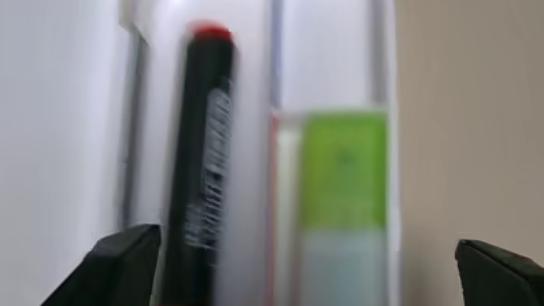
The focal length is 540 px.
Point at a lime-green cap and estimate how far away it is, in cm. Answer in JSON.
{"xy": [344, 143], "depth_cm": 16.7}
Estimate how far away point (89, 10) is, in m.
0.177
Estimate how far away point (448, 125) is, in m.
0.173
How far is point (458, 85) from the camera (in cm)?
17.6
